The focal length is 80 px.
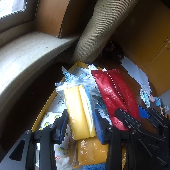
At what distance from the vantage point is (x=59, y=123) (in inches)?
3.15

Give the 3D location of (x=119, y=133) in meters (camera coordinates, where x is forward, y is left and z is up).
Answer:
(0.063, -0.034, -0.047)

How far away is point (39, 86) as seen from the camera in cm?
17.7

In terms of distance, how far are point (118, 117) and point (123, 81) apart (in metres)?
0.08

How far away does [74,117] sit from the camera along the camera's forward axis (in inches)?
4.01

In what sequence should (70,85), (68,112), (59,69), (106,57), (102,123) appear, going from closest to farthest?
1. (102,123)
2. (68,112)
3. (70,85)
4. (59,69)
5. (106,57)

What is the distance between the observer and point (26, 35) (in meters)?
0.13

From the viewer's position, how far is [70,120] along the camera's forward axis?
0.333 feet

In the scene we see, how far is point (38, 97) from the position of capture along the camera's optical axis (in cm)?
16.2

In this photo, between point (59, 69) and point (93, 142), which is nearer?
point (93, 142)

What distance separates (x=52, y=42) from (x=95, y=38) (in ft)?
0.35

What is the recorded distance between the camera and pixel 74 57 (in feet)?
0.73

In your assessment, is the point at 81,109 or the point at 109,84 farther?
the point at 109,84

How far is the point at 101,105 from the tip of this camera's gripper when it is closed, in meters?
0.07

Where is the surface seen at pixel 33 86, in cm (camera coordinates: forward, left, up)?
(17.0, 12.6, -0.2)

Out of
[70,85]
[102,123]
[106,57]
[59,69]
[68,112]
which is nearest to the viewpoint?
[102,123]

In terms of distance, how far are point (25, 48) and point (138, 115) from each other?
0.25 metres

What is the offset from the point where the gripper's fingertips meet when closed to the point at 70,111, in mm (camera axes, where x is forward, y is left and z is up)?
(-22, 12, 7)

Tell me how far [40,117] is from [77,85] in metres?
0.08

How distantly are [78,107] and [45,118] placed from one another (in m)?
0.06

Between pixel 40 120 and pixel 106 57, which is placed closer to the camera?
pixel 40 120

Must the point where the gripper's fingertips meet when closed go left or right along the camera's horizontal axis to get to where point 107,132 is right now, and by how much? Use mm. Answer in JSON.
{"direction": "right", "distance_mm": 32}

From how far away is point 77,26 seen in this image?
0.596 ft

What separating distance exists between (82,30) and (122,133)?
273 mm

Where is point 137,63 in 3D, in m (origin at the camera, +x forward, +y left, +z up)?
(0.570, -0.454, 0.193)

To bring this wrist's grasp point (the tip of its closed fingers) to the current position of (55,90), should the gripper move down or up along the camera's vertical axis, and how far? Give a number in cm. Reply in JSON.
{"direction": "up", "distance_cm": 3.4}

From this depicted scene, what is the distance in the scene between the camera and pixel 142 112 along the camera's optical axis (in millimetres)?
130
